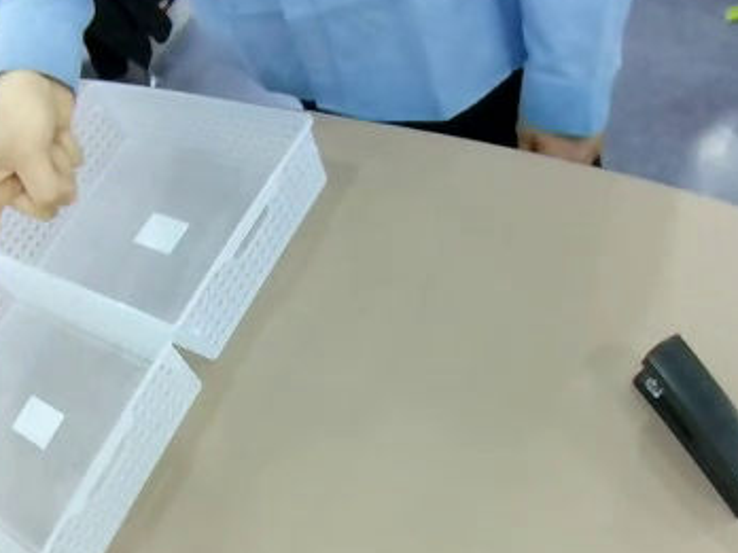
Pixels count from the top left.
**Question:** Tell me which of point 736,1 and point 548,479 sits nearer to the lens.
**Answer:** point 548,479

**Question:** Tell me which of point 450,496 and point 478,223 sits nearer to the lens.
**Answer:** point 450,496

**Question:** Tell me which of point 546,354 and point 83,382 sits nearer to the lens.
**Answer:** point 546,354

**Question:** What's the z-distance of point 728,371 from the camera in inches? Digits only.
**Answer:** 19.0

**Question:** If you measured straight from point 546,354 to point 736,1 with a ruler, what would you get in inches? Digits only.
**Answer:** 72.7

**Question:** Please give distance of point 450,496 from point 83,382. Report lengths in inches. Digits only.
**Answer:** 13.4

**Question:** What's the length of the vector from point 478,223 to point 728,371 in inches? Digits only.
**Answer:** 8.9

